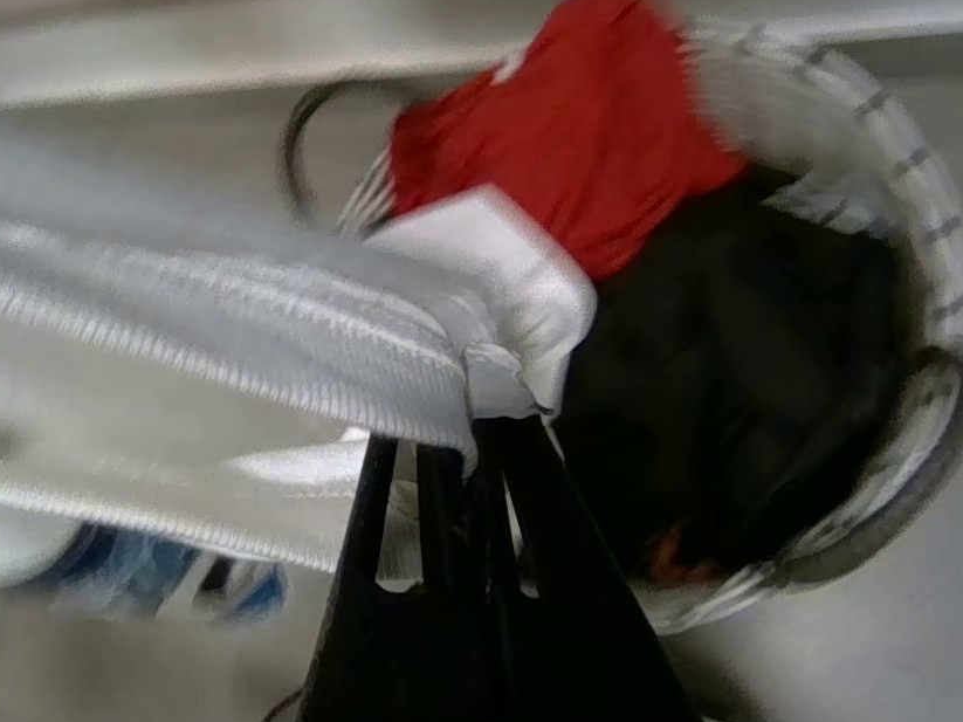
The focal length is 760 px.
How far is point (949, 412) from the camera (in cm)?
31.0
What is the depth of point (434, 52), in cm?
74.7
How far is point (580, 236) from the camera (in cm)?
41.5
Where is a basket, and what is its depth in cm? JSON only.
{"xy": [796, 103], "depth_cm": 40.7}
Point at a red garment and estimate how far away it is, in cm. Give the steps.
Pixel: (587, 138)
Edge pixels: (506, 79), (630, 259)
Size in pixels = √((630 - 506)² + (259 - 79)²) = 219 px
Real size ≈ 13.0 cm
Distance = focal length · real size / size in pixels = 760 · 13.0 / 219 = 45.1 cm
